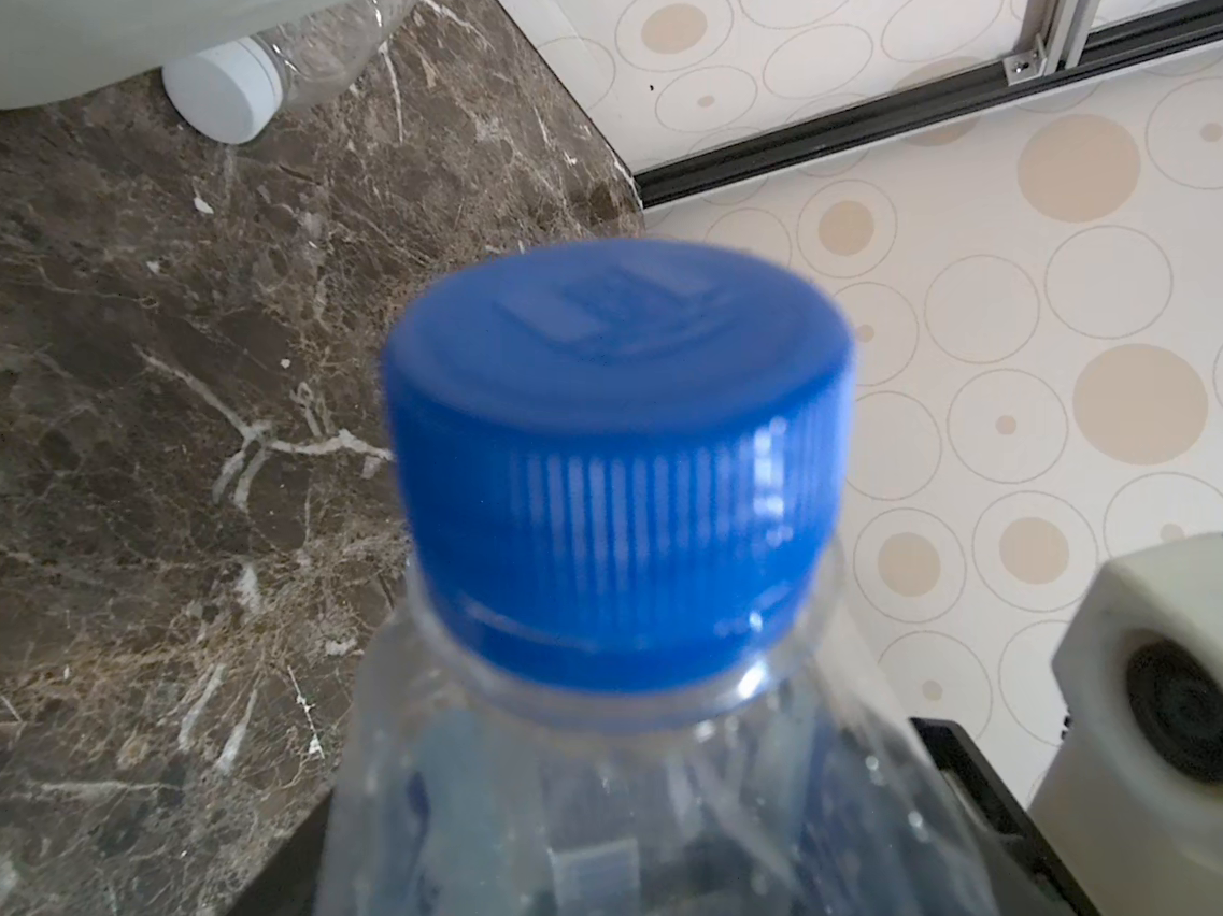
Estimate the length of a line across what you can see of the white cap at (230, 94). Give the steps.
True span ≈ 3.4 cm
Edges: (179, 112), (279, 77)
Span in the image = √((279 − 179)² + (112 − 77)²) = 106 px
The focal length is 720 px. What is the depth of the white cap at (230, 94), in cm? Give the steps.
Depth = focal length × true span ÷ span in the image = 720 × 3.4 ÷ 106 = 23.1 cm
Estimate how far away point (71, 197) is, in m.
0.20
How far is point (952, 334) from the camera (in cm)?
72.8
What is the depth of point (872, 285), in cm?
76.1
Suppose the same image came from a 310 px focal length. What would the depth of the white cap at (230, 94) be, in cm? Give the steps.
Depth = focal length × true span ÷ span in the image = 310 × 3.4 ÷ 106 = 9.9 cm
